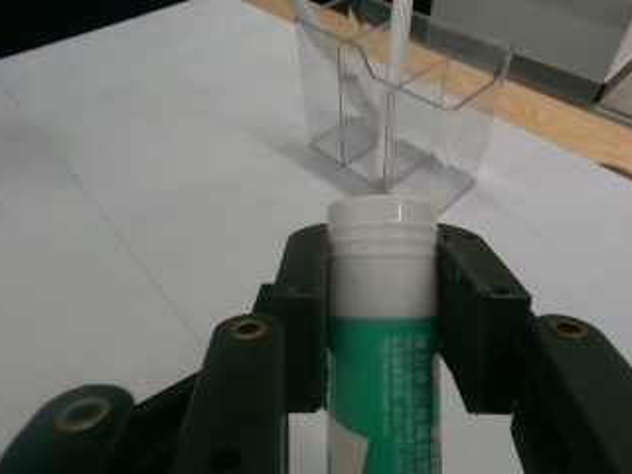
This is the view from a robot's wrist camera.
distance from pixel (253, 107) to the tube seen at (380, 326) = 35cm.
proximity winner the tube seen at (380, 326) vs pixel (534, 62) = The tube seen at (380, 326).
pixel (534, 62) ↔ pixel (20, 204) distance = 172cm.
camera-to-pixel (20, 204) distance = 33cm.
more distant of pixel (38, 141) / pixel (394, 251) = Pixel (38, 141).
